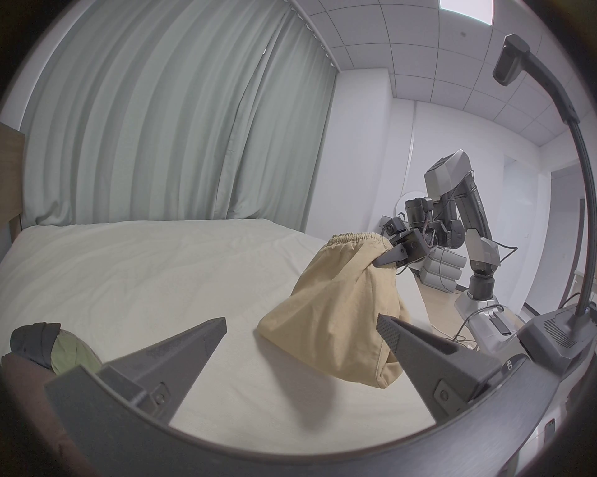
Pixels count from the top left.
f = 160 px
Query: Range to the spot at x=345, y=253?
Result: 0.9 ft
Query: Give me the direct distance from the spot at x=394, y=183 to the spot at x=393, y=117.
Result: 4.0 ft
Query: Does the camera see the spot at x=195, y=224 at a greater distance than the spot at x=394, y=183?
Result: nope
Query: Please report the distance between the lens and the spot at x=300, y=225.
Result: 7.6 ft
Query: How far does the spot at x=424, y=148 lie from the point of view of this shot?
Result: 6.6 ft
